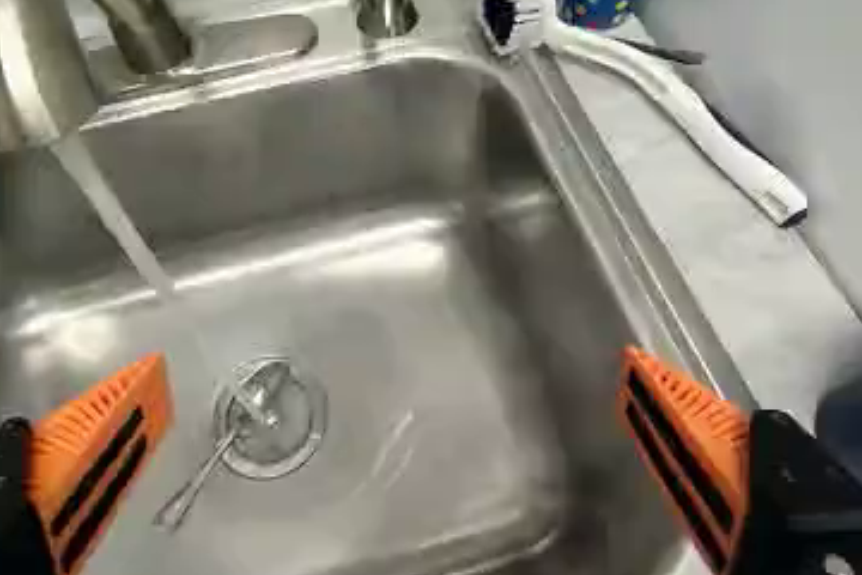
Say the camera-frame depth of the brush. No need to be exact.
0.44 meters
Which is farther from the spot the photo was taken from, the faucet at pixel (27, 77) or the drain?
The drain
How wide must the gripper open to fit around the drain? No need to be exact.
0.11 meters
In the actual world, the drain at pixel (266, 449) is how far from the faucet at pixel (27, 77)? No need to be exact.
0.41 meters
